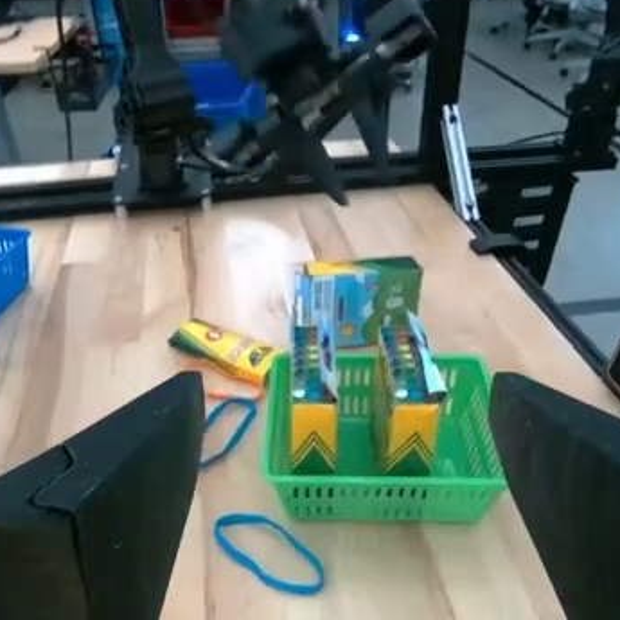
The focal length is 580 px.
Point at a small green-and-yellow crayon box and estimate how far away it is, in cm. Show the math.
Position in the image: (408, 385)
Edges: (405, 476), (415, 316)
Span in the image = √((415 − 405)² + (476 − 316)²) = 160 px
True span ≈ 9.9 cm
Depth = focal length × true span ÷ span in the image = 580 × 9.9 ÷ 160 = 35.9 cm
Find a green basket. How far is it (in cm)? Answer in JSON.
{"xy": [356, 495], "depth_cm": 35.2}
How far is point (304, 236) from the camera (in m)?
0.685
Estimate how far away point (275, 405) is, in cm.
39.2
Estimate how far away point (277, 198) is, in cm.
76.7
